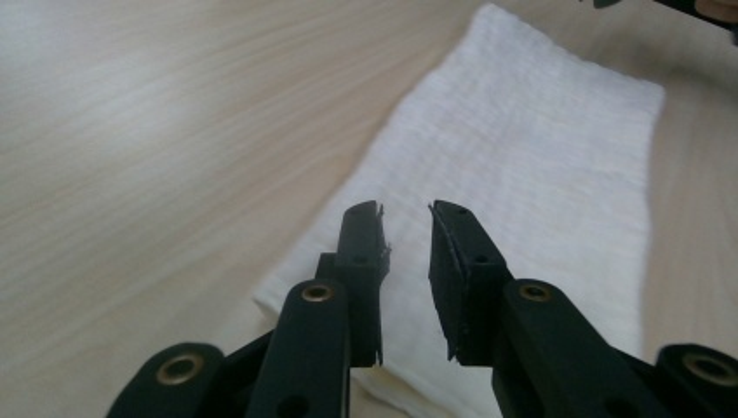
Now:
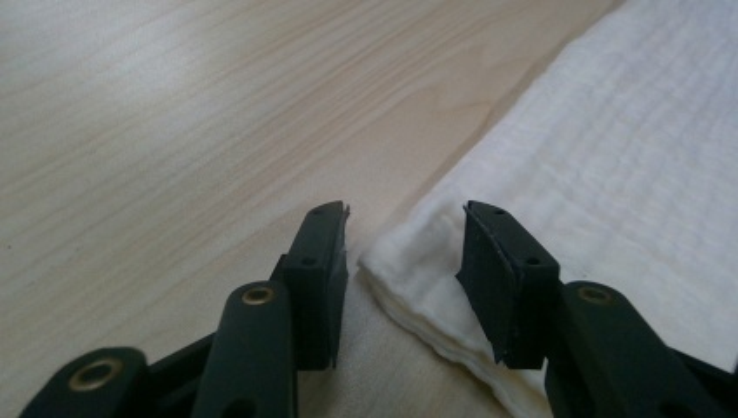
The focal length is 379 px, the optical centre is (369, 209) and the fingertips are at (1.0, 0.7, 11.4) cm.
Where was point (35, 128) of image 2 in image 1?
[29, 173]
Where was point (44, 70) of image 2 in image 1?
[40, 128]
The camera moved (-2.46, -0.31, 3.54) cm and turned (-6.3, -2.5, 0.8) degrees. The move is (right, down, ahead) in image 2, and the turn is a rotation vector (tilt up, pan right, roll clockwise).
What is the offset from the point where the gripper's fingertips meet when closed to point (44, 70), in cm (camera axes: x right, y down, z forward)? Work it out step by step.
Match in image 1: (40, 128)
Lens distortion: small
Corrected for the turn = (40, 128) rotated by (6.3, 2.5, -0.8) degrees = (58, 92)
Parallax in y = 92 − 70 = 22 px
Pixels from centre = 92 − 209 = -117 px
Depth = (focal length × move down − pixels from centre × move ahead) / parallax = (379 × (-0.31) − (-117) × 3.54) / 22 = (-117.49 − (-414.18)) / 22 = 296.69 / 22 = 13.5 cm
Right of the camera = (x − centre x) × depth / focal length = (44 − 369) × 13.5 / 379 = -11.6 cm
Down from the camera = (y − centre y) × depth / focal length = (70 − 209) × 13.5 / 379 = -5.0 cm
Offset = (right, down, depth) − fingertips = (-11.6, -5.0, 13.5) − (1.0, 0.7, 11.4) = (-12.6, -5.7, 2.1) cm
Between the fingers? no
